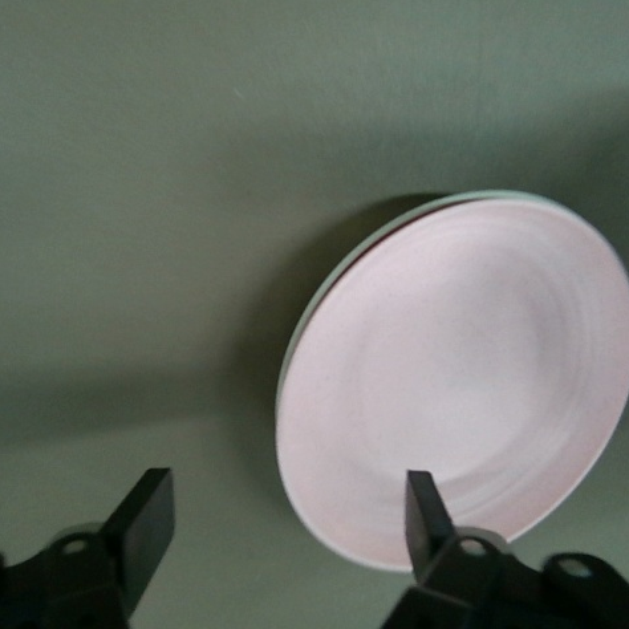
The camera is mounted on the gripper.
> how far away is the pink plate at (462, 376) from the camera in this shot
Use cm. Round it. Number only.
26
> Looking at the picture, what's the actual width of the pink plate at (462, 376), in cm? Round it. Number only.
19
